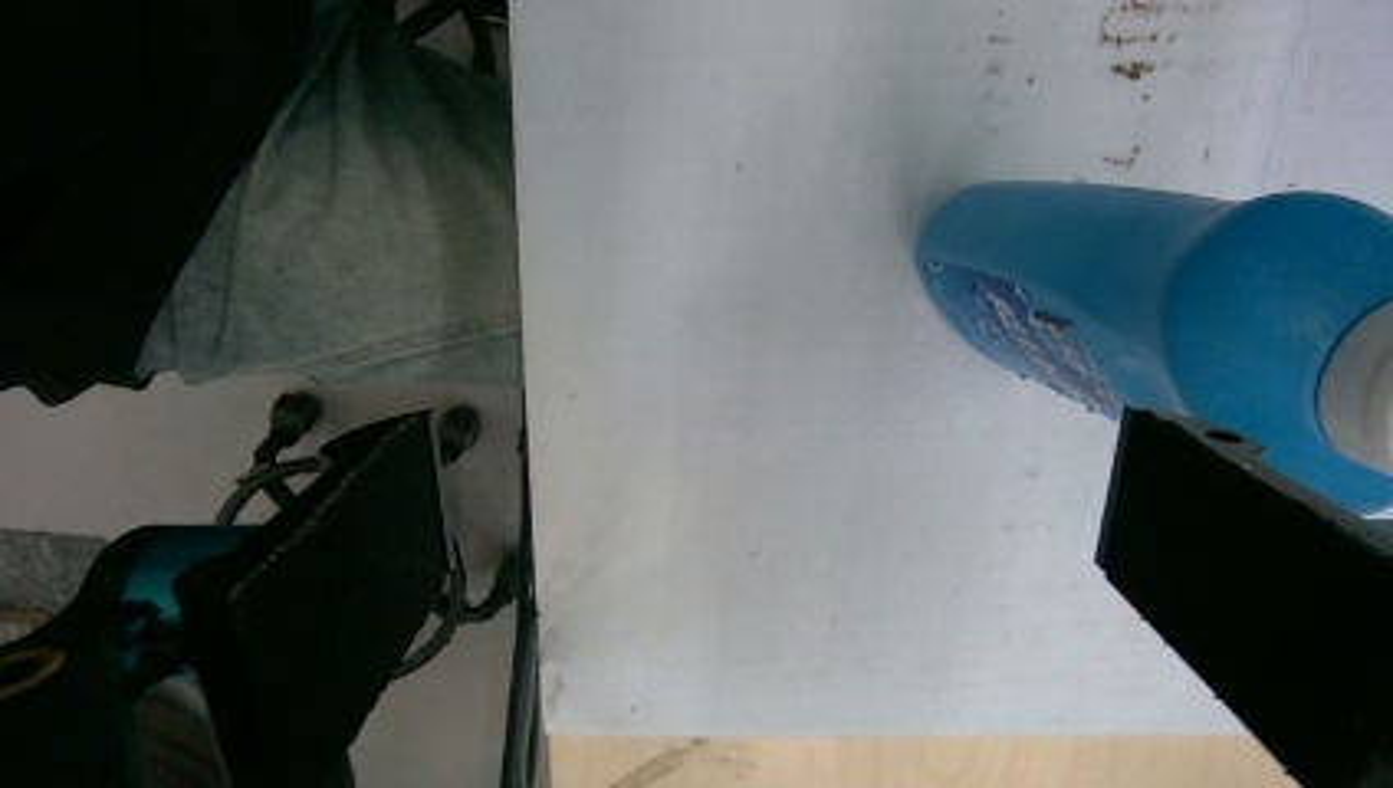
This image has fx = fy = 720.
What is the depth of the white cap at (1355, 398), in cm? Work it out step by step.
True size ≈ 2.3 cm
Edge pixels: (1355, 326), (1355, 458)
Size in the image = 458 - 326 = 132 px
Depth = focal length × true size / size in the image = 720 × 2.3 / 132 = 12.5 cm
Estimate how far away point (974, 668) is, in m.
0.345
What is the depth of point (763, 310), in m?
0.296
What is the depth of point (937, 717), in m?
0.353
